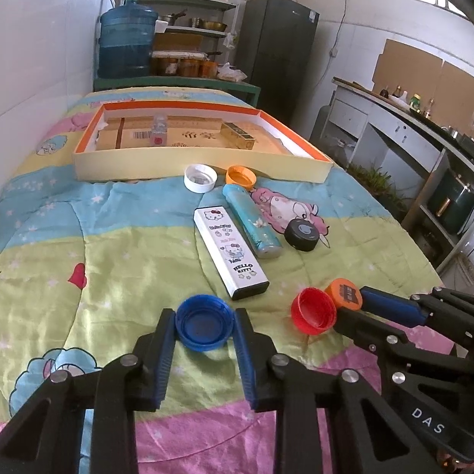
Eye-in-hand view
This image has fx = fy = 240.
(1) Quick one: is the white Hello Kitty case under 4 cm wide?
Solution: yes
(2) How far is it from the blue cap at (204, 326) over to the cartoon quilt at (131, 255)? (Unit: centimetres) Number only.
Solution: 6.9
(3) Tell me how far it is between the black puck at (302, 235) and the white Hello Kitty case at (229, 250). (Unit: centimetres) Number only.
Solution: 6.7
